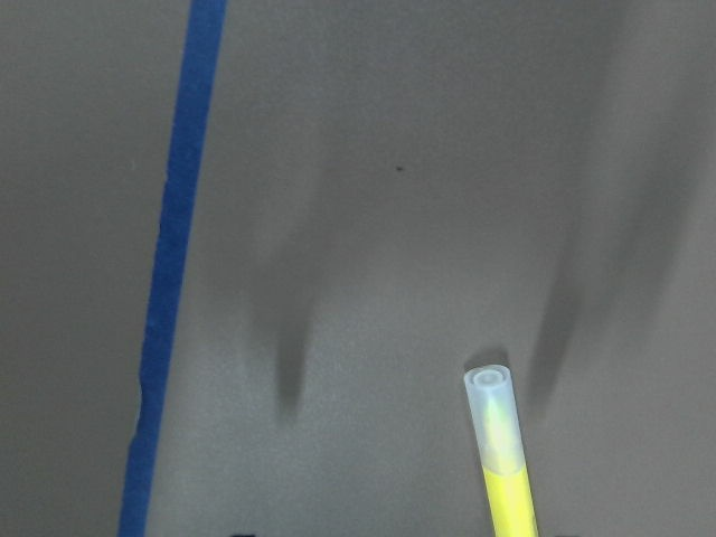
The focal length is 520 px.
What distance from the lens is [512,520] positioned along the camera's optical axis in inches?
7.59

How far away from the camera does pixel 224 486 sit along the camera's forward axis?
198 mm

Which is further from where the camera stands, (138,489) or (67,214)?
(138,489)

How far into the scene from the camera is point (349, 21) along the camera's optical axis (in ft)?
0.501

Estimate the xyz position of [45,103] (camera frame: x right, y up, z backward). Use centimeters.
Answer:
(-9.6, 5.0, -15.7)

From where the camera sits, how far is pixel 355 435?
19.3cm

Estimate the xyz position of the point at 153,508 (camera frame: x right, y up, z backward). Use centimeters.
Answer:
(-7.9, -9.4, -20.0)

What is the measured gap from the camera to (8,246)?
0.555ft

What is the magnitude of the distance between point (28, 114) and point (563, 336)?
190 millimetres

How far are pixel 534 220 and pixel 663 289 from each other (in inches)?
2.12

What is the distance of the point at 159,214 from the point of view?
0.550 ft

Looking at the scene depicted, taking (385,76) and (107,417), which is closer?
(385,76)

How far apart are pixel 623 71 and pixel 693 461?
0.150 meters

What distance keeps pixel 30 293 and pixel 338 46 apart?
13.0 cm

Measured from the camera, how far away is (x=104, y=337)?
0.179m

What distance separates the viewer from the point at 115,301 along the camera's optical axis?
17.6 cm

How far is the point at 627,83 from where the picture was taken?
0.159 meters

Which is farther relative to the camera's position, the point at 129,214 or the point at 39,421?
the point at 39,421

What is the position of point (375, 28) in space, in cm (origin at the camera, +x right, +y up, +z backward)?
(0.5, 7.1, -15.3)

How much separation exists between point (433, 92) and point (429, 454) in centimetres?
13.1

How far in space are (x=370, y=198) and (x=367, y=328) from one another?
0.046 m
